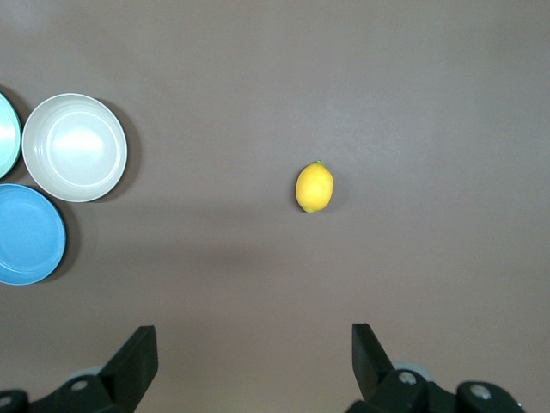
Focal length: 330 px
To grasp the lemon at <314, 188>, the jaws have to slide right.
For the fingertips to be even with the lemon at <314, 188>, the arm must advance 41 cm.
